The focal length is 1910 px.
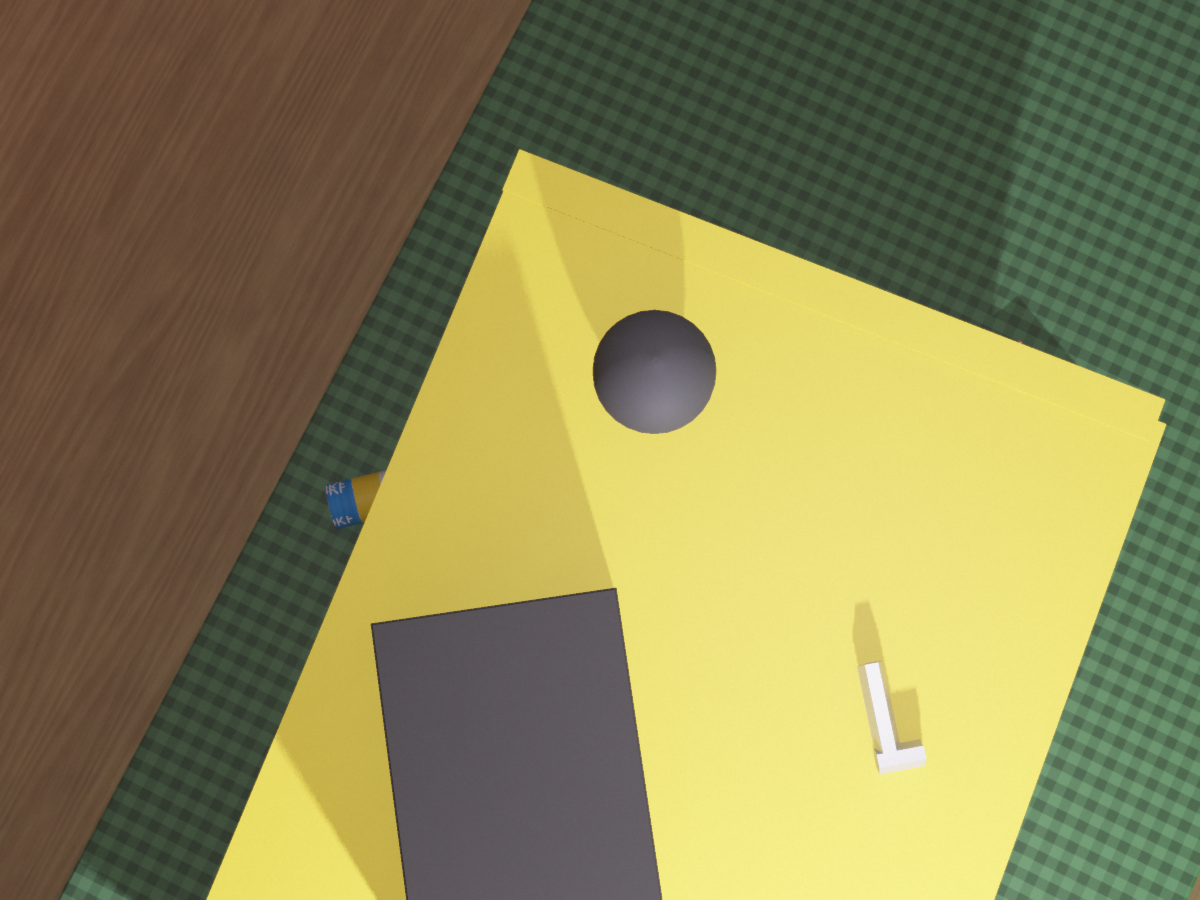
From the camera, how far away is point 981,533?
69.2 centimetres

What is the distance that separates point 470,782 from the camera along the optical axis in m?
0.644

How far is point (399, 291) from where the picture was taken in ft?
3.640

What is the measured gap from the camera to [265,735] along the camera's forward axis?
42.26 inches

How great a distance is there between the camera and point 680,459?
0.696 m

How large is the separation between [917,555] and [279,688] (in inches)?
19.53

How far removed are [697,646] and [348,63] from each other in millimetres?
1183

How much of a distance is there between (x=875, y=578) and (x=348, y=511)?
0.447 metres

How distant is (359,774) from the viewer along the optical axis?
2.233 ft

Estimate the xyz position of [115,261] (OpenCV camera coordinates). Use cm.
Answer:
(-44.0, -17.1, 173.1)

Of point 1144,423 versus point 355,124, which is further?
point 355,124

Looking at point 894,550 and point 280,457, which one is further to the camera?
point 280,457

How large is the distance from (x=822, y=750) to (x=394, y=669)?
0.157 m

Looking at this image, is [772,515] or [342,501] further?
[342,501]

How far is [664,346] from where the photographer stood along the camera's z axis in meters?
0.658

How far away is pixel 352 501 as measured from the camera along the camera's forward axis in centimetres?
106.6

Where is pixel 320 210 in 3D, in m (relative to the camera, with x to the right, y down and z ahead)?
(-0.255, -0.218, 1.737)
